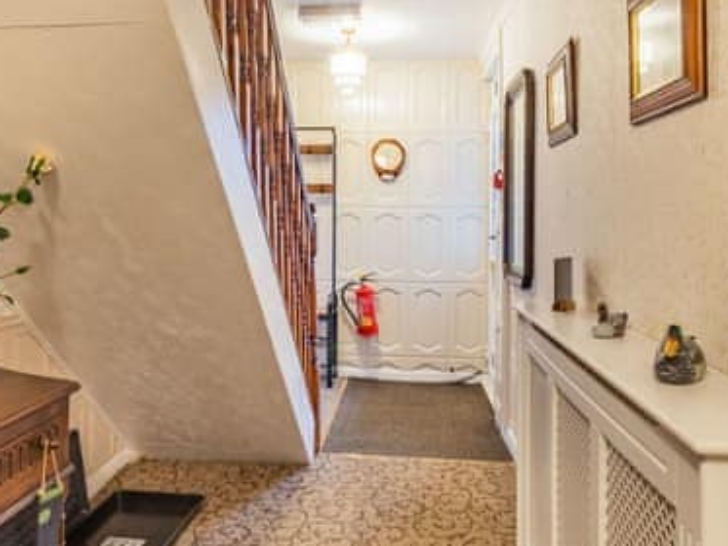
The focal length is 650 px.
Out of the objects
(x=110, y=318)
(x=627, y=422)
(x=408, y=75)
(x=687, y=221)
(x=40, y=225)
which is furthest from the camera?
(x=408, y=75)

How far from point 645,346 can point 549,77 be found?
4.79 ft

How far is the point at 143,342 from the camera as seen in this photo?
257 cm

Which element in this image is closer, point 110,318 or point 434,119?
point 110,318

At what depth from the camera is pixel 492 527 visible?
2806 millimetres

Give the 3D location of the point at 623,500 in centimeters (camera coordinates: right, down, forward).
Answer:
(48, 42, 131)

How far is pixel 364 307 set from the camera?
5260mm

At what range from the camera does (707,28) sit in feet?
4.48

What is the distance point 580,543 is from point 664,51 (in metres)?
1.17

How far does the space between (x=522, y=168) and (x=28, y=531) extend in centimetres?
272

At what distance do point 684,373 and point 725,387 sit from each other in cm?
7

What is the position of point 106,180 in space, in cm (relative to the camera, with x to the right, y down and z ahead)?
(-77, -28, 188)

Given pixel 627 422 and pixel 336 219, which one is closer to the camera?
pixel 627 422

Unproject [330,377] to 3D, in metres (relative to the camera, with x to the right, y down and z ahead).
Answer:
(-0.26, 0.77, 5.01)

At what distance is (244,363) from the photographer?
2.65 metres

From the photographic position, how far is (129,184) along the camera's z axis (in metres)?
1.88

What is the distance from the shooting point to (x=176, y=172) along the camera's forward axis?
1.81 metres

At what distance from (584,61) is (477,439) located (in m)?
2.35

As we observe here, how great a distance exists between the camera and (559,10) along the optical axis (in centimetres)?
255

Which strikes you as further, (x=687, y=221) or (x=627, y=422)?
(x=687, y=221)

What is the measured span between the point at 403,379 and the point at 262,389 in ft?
8.53

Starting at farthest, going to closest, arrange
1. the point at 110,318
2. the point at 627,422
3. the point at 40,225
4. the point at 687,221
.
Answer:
1. the point at 110,318
2. the point at 40,225
3. the point at 687,221
4. the point at 627,422

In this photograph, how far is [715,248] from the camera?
1381 mm
